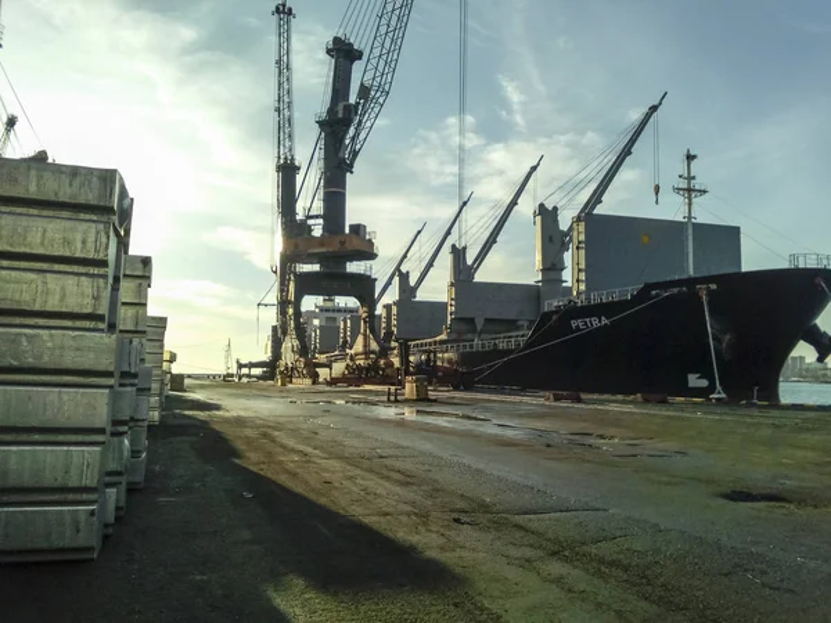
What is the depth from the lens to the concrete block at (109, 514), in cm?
485.7
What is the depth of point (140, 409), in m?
6.820
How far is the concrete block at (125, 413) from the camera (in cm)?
511.3
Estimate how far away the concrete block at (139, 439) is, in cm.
664.8
